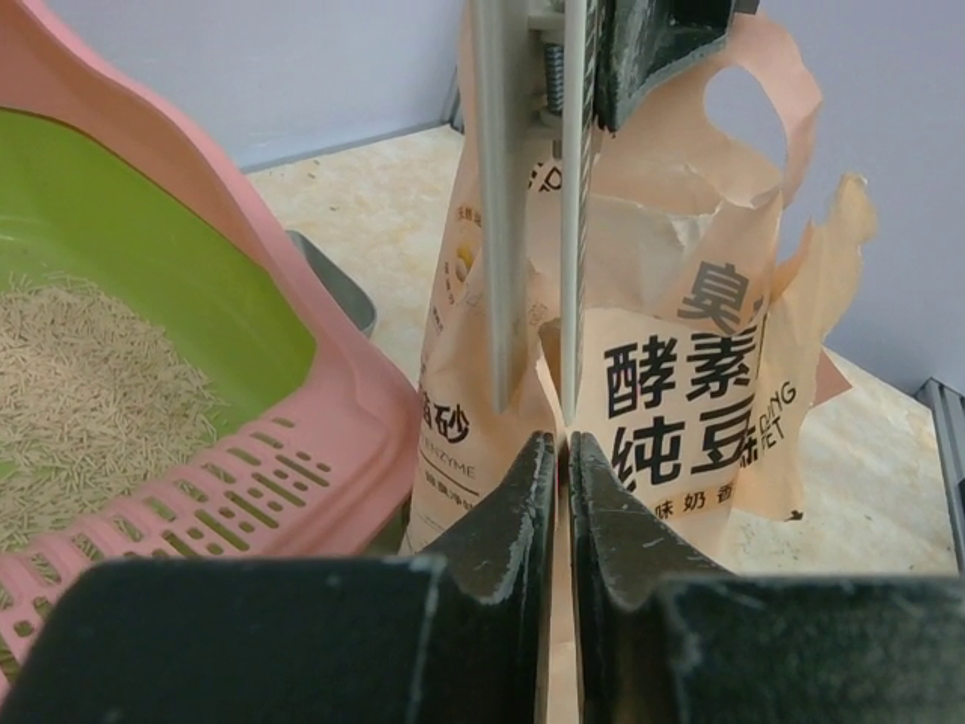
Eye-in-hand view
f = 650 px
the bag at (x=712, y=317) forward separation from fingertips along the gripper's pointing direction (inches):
1.5
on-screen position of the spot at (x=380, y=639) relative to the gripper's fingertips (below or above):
below
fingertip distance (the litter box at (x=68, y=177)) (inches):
16.2
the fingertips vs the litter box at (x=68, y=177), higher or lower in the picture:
lower
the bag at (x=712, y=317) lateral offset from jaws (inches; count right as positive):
1.6
